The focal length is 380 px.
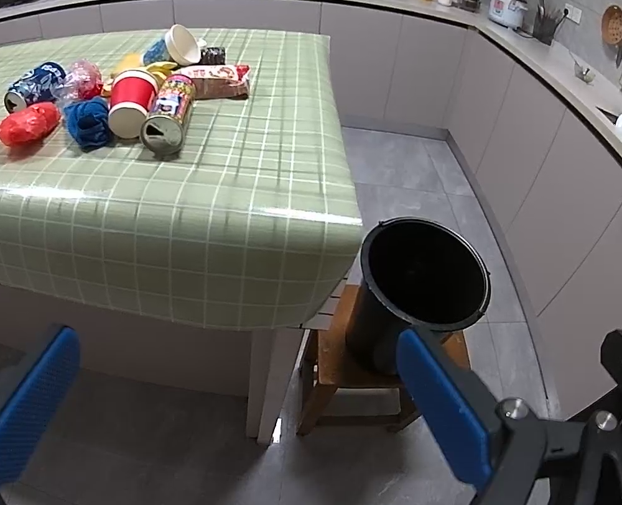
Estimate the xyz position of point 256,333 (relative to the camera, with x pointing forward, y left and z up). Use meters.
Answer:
(0.540, 0.076, -0.118)

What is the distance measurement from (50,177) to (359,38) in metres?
1.837

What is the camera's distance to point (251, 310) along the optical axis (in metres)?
0.391

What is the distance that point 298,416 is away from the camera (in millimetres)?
1069

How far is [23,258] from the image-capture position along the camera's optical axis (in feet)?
1.113

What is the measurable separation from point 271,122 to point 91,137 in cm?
23.6

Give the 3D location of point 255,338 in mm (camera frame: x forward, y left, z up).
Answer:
(552, 80, -128)

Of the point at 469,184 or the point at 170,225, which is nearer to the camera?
the point at 170,225

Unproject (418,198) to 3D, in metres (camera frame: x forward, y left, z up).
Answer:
(1.828, -0.541, 0.256)

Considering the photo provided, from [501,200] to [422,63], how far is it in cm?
86.3

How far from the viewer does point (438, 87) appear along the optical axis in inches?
77.50

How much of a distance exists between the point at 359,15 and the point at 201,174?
173.1 cm

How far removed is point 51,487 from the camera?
0.743 meters

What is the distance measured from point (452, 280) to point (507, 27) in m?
1.875

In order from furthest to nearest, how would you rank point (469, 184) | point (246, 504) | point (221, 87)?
point (469, 184)
point (246, 504)
point (221, 87)

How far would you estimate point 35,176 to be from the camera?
34.6 centimetres

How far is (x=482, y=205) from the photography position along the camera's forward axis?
71.32 inches

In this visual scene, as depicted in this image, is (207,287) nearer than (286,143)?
Yes

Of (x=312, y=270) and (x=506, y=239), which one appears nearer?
(x=312, y=270)

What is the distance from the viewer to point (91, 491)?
780 millimetres

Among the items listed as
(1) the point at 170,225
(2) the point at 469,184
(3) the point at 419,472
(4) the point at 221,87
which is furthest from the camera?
(2) the point at 469,184

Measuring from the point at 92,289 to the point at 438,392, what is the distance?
385mm

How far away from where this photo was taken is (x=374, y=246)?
66.0 cm
